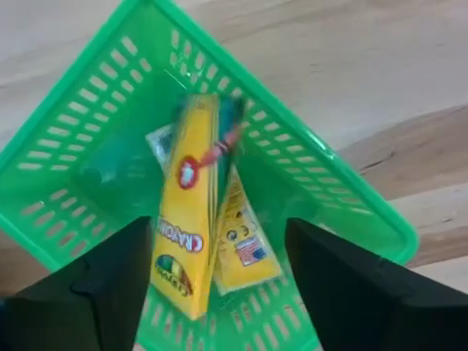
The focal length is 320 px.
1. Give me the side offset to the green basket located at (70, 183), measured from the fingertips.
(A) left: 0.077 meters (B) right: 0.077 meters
A
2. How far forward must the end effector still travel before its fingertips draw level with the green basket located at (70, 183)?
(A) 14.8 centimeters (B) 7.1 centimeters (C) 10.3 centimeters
B
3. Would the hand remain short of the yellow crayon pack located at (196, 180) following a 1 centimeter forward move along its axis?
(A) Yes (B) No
A
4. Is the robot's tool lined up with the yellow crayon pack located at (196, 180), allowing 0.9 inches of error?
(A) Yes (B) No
A
